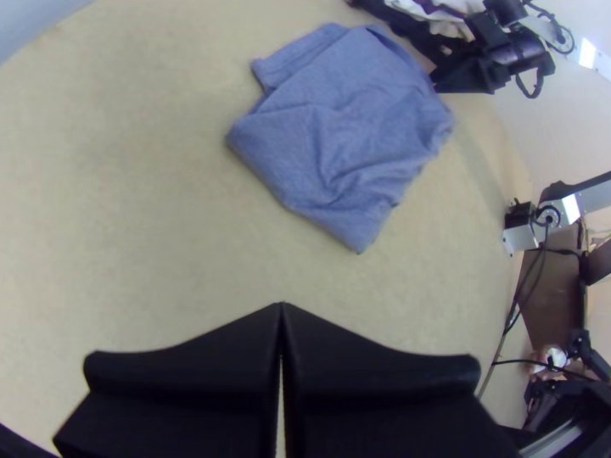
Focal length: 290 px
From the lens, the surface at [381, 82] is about 308 mm away.
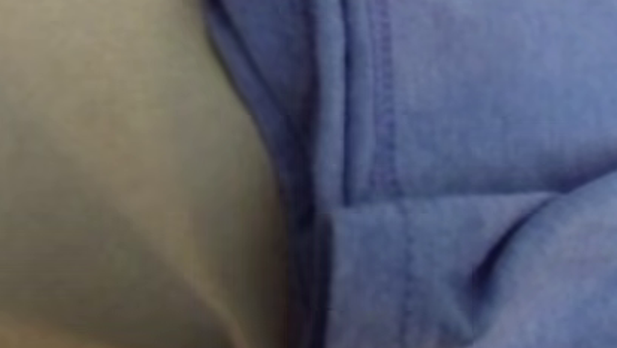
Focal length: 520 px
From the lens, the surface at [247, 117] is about 119 mm away.
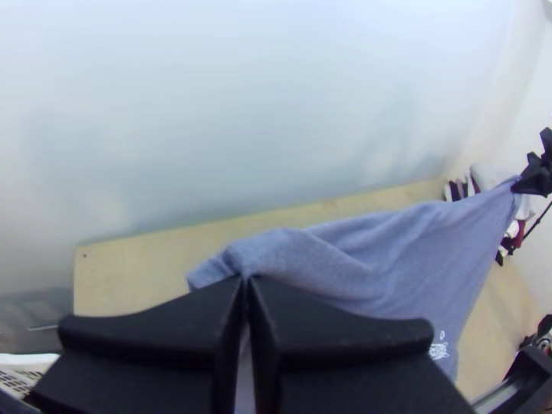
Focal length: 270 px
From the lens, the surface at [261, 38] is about 359 mm away.
